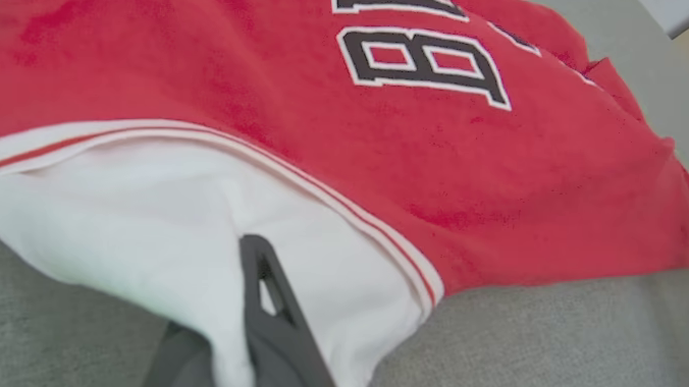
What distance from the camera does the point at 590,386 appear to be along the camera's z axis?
256mm

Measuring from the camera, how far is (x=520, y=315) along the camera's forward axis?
0.810ft

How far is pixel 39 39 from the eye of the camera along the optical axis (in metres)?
0.143

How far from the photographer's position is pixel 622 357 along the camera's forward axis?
279 millimetres

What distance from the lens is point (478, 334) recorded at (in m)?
0.226

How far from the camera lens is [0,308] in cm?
12.2

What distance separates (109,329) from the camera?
0.445ft

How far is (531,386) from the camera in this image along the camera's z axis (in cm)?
23.2
